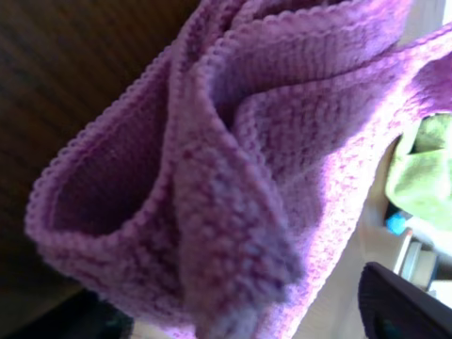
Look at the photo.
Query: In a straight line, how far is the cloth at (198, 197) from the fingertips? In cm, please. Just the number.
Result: 5.0
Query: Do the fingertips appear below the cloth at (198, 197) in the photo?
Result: yes
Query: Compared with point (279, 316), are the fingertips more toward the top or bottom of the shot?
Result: top
